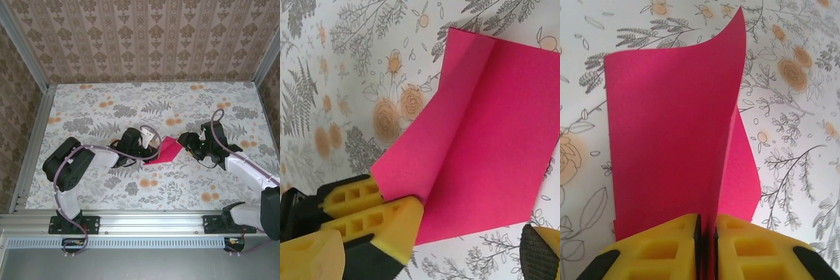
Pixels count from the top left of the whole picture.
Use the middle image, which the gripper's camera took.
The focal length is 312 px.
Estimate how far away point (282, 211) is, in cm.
22.5
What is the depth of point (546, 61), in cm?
16.5
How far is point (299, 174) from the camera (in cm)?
46.7
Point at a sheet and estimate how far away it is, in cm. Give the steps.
Position in the image: (499, 133)
Edges: (414, 120), (546, 168)
Apparent span = √((546 − 414)² + (168 − 120)²) = 140 px
Actual span ≈ 8.0 cm
Depth = focal length × actual span ÷ apparent span = 312 × 8.0 ÷ 140 = 17.8 cm
